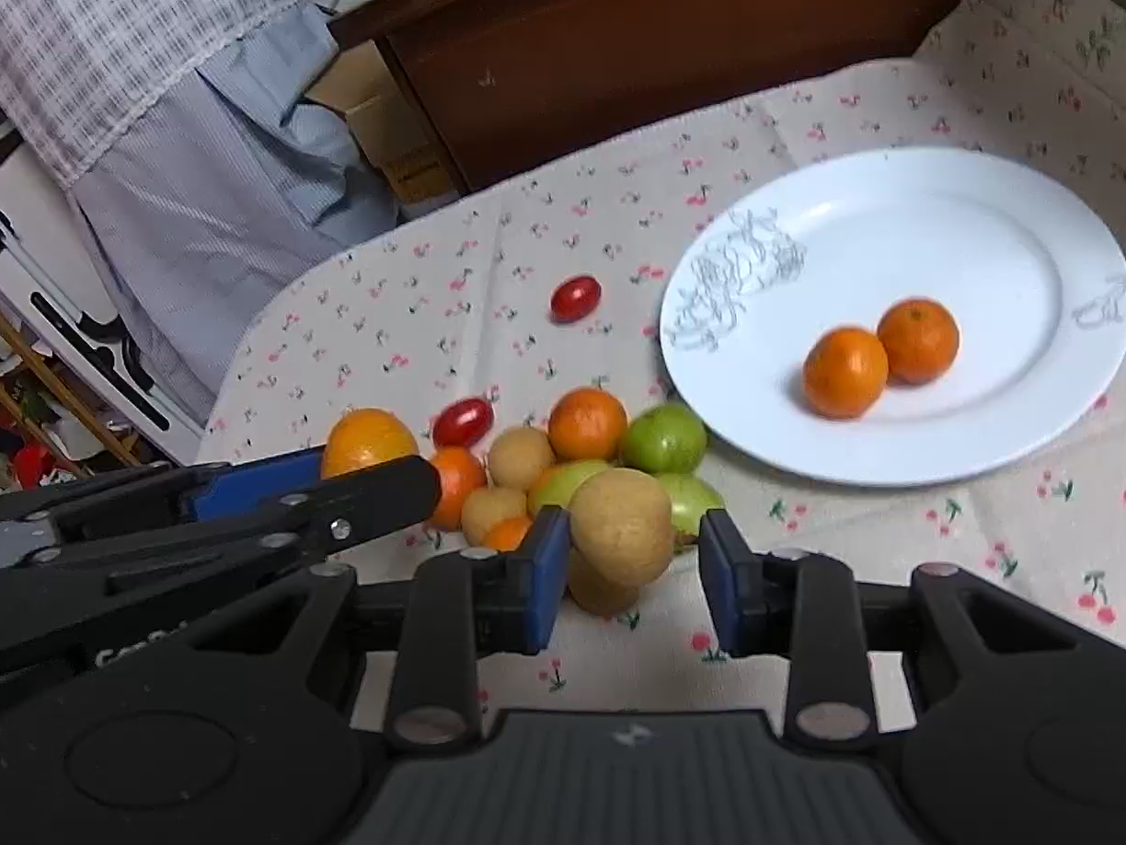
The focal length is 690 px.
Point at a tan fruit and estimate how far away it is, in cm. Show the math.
Pixel: (621, 509)
Opposite edges: (615, 468), (629, 587)
Size in pixels = sqrt((629 - 615)**2 + (587 - 468)**2) = 120 px
Actual size ~ 2.7 cm
Distance = focal length * actual size / size in pixels = 690 * 2.7 / 120 = 15.5 cm
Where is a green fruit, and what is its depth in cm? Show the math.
Pixel: (667, 439)
Opposite edges: (624, 438), (706, 438)
Size in pixels = 706 - 624 = 82 px
Actual size ~ 3.0 cm
Distance = focal length * actual size / size in pixels = 690 * 3.0 / 82 = 25.2 cm
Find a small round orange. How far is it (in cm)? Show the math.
Pixel: (846, 372)
Opposite edges: (811, 406), (878, 339)
Size in pixels = sqrt((878 - 811)**2 + (406 - 339)**2) = 95 px
Actual size ~ 3.4 cm
Distance = focal length * actual size / size in pixels = 690 * 3.4 / 95 = 24.7 cm
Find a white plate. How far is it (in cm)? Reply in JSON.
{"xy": [984, 235], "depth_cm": 28.4}
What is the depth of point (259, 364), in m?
0.442
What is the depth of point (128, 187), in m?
0.568
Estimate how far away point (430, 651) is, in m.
0.069
